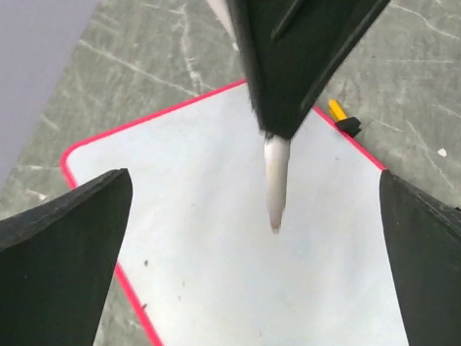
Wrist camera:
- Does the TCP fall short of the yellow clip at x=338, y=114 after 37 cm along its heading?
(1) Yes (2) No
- (2)
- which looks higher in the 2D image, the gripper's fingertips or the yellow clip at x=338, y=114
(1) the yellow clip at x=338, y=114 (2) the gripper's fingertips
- (1)
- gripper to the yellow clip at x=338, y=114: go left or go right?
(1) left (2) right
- (2)
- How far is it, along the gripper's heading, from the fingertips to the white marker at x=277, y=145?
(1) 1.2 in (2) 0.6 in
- (2)
